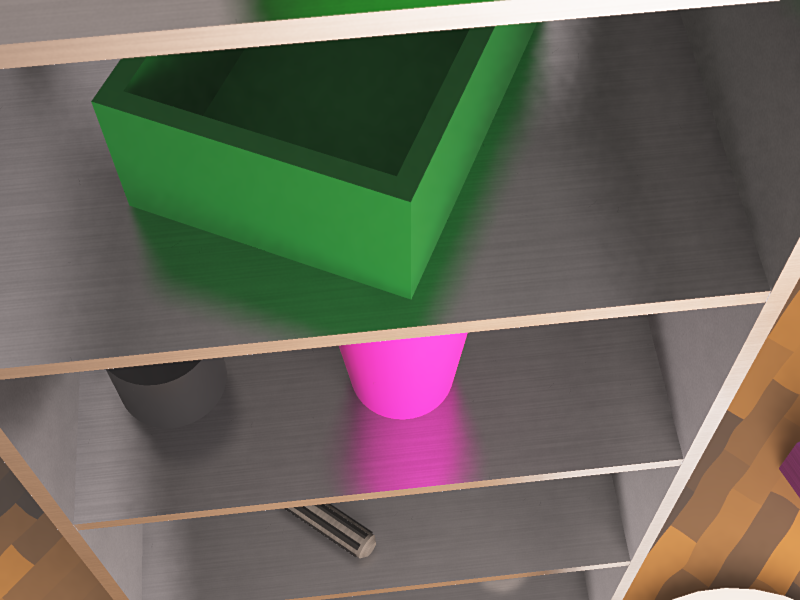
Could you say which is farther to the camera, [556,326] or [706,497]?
[706,497]

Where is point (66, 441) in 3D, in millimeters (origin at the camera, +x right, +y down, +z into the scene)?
(-148, 63, 504)

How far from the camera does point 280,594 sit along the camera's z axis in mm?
633

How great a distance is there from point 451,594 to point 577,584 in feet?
0.287

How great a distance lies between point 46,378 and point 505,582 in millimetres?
409

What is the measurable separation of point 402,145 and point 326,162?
77 millimetres

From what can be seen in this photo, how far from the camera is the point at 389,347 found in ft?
1.472

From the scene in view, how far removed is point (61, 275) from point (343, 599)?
1.464 ft

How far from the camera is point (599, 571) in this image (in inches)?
28.80

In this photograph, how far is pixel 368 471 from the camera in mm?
513

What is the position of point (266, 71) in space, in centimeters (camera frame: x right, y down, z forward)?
(-5.2, -8.9, 43.9)

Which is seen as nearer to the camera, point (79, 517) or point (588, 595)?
point (79, 517)

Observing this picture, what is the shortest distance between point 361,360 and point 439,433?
0.070 metres

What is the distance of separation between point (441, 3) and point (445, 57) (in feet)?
0.609

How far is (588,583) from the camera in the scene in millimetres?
773

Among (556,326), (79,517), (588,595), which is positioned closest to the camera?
(79,517)

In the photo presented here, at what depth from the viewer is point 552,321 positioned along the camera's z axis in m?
0.391

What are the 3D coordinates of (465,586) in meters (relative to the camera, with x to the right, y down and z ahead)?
(0.045, 0.198, 0.783)

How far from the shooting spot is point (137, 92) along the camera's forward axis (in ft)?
1.225

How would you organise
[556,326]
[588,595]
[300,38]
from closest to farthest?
[300,38], [556,326], [588,595]

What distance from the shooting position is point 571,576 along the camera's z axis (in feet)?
2.577

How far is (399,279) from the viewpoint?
38.1 centimetres
